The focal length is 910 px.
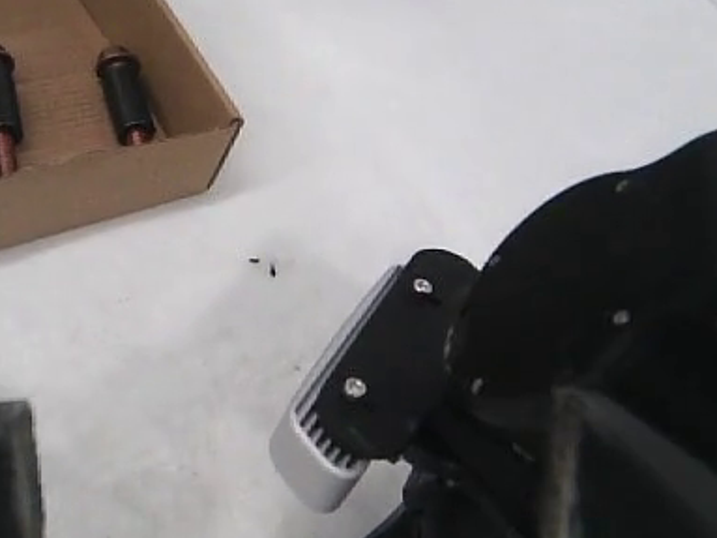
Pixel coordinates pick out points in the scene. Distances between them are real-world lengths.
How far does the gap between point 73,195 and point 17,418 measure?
0.264 meters

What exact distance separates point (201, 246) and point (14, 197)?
3.73 inches

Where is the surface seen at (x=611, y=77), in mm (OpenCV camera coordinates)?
(167, -128, 625)

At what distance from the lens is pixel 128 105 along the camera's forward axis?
1.348 ft

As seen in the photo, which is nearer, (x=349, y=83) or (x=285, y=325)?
(x=285, y=325)

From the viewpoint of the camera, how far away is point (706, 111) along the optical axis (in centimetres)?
65.2

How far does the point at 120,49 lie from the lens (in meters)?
0.423

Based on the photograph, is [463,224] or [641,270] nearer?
[641,270]

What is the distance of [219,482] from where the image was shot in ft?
1.147

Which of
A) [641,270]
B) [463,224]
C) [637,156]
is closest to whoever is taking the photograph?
[641,270]

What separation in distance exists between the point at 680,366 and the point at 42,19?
375 mm

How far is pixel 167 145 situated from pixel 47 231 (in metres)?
0.061

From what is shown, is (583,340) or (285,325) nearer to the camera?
(583,340)

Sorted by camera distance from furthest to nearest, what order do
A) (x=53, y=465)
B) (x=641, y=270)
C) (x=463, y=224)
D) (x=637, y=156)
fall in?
(x=637, y=156), (x=463, y=224), (x=53, y=465), (x=641, y=270)

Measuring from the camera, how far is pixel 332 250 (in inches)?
17.21

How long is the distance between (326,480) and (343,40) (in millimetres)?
364

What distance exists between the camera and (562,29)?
636 mm

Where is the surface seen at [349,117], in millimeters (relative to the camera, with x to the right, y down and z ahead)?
(-5, -82, 495)

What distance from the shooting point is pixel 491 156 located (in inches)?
20.74

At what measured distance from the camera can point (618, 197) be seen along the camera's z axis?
17.9cm

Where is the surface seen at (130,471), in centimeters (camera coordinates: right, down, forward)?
(-8.4, 7.4, 33.6)

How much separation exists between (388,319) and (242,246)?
19.5 cm

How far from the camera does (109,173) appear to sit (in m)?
0.357
